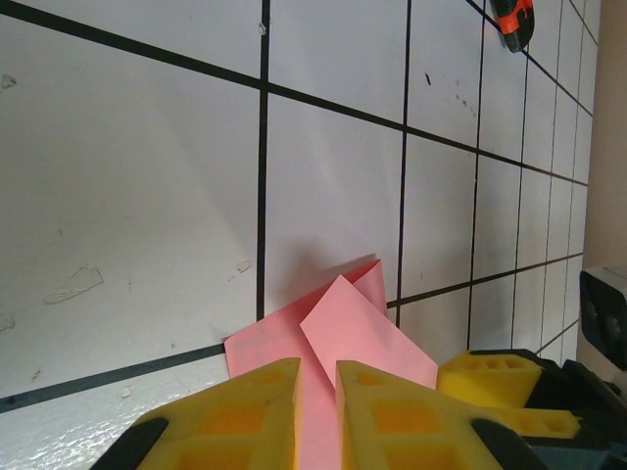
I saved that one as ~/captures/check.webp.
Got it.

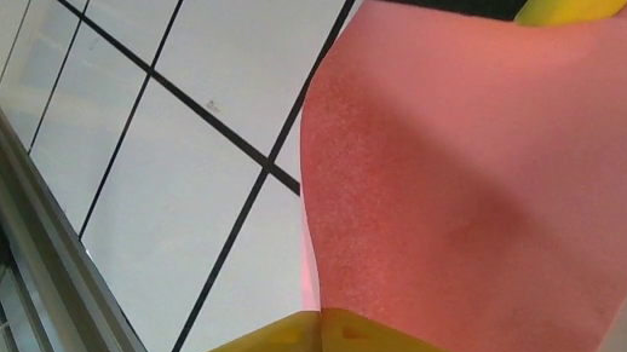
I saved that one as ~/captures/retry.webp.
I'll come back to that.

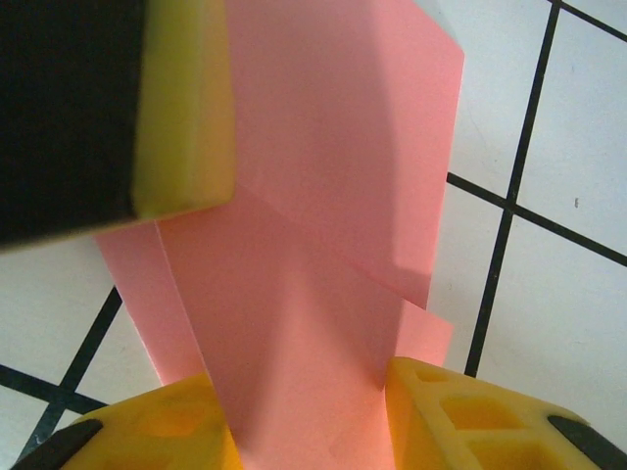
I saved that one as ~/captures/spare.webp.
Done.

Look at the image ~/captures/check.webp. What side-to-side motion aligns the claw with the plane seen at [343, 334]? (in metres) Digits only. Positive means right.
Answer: 0.012
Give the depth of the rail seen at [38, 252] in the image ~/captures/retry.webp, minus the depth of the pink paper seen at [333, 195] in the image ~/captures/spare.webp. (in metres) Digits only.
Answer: 0.168
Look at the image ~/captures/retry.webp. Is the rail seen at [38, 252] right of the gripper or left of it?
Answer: left
